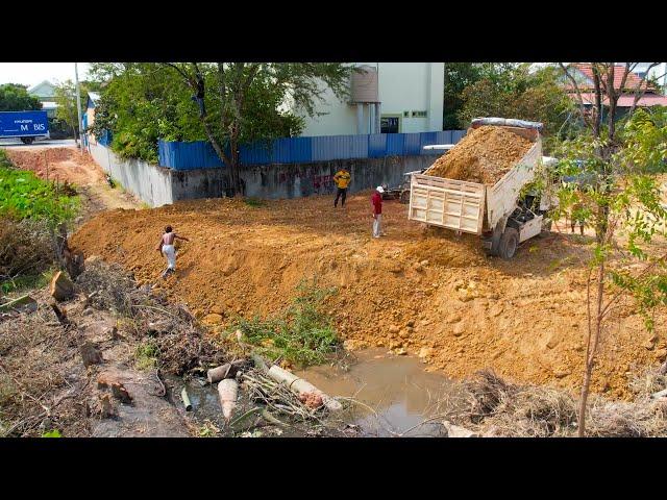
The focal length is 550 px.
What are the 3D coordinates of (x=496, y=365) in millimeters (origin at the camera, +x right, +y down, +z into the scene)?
(2625, 1854, 8836)

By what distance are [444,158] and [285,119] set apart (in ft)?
30.2

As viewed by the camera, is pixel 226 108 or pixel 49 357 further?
pixel 226 108

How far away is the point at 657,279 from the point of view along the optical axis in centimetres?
494

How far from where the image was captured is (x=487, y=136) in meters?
12.7

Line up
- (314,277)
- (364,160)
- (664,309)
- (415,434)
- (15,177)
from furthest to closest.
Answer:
(364,160)
(15,177)
(314,277)
(664,309)
(415,434)

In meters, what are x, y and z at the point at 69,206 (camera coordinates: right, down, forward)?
(-6.42, -1.05, 13.34)

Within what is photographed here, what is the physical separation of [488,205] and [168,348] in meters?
6.59

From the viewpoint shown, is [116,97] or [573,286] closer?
[573,286]

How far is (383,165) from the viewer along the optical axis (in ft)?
72.5

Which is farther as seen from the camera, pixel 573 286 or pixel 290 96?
pixel 290 96

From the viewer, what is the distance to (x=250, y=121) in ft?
59.2

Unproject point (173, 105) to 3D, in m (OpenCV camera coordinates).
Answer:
(-5.83, -5.26, 20.00)

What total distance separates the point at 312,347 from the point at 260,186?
421 inches

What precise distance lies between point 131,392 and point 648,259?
648cm

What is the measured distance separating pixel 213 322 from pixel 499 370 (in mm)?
5227

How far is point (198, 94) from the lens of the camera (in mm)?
17219

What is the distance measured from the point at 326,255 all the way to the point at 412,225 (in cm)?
441

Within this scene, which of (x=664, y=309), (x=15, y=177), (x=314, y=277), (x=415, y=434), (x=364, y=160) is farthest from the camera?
(x=364, y=160)

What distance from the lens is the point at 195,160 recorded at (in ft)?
59.0

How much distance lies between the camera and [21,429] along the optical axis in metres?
6.63

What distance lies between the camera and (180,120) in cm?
1828

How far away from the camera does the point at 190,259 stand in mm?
11977
